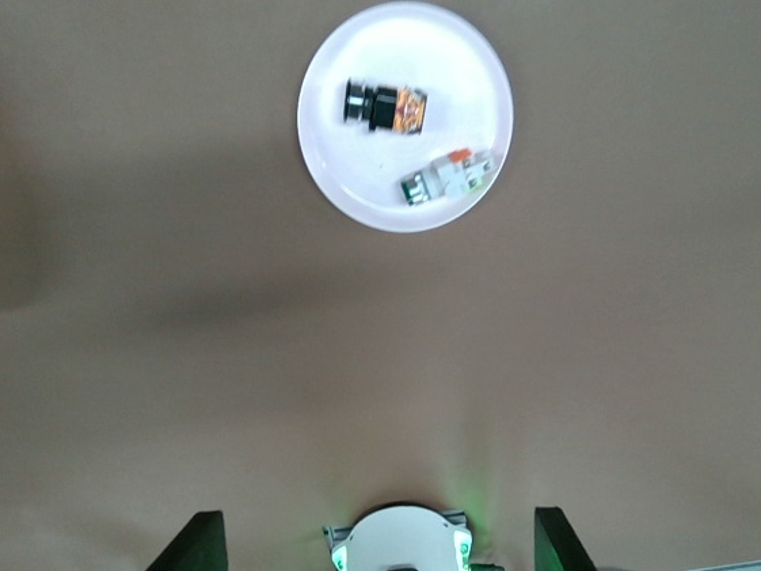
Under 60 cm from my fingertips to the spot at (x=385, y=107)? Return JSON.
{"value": true}

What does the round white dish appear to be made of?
Plastic or glazed ceramic

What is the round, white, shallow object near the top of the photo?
It appears to be a plate.

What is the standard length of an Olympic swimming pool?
An Olympic swimming pool is 50 metres long.

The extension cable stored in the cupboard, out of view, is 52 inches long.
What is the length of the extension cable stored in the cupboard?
The extension cable is 52 inches long.

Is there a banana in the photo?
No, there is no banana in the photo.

